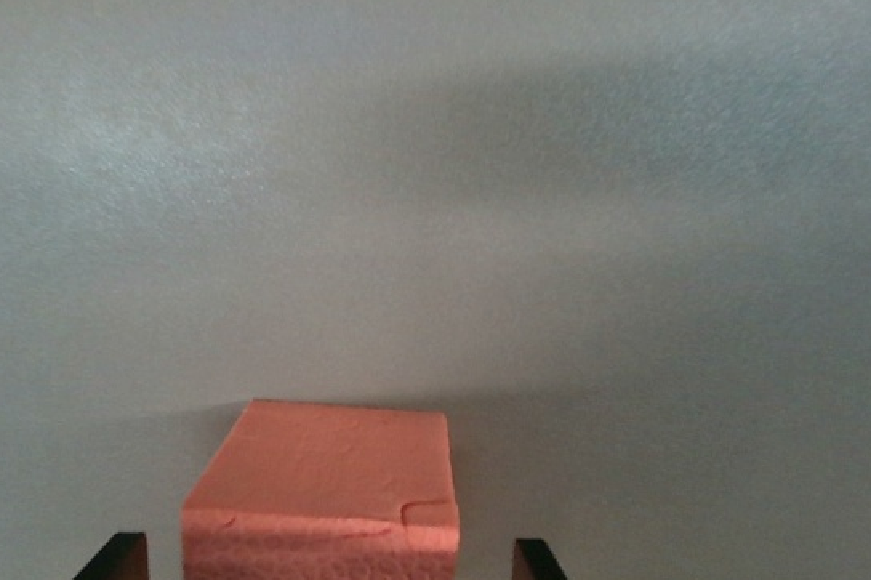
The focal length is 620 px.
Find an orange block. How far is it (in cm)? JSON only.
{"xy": [321, 519], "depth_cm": 13.2}
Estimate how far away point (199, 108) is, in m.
0.165
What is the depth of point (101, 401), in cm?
19.1
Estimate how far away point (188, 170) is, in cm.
17.0
